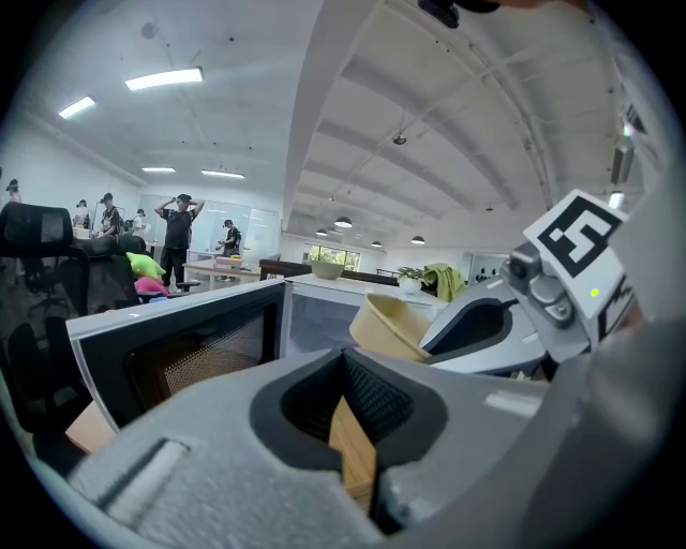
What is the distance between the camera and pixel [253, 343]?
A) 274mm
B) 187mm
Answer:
A
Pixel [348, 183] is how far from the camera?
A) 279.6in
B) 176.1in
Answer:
B
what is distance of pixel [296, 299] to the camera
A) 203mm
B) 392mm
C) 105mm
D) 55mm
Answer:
B
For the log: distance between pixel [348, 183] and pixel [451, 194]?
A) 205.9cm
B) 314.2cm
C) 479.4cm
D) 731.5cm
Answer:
B
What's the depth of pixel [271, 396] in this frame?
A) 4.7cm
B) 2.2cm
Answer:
A
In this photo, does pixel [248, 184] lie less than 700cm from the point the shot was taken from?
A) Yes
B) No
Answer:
A
